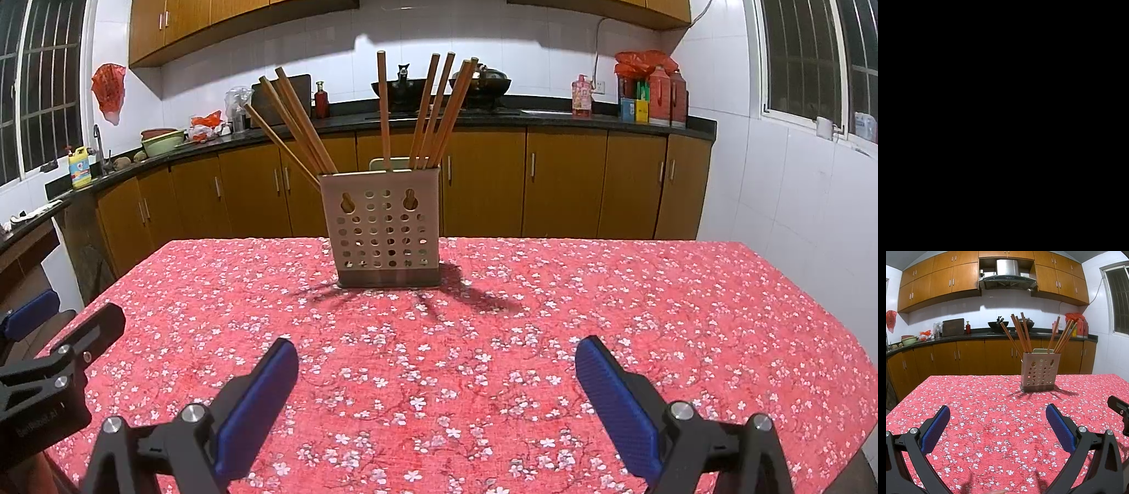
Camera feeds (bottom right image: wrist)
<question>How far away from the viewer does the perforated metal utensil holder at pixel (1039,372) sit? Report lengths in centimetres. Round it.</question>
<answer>39cm</answer>
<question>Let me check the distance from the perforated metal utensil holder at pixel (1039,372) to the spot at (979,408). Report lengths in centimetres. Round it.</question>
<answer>23cm</answer>
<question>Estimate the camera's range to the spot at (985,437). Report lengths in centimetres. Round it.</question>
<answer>22cm</answer>
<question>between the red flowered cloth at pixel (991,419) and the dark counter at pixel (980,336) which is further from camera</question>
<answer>the dark counter</answer>
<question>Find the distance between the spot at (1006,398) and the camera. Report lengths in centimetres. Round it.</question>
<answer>38cm</answer>
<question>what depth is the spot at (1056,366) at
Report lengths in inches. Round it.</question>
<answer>15in</answer>
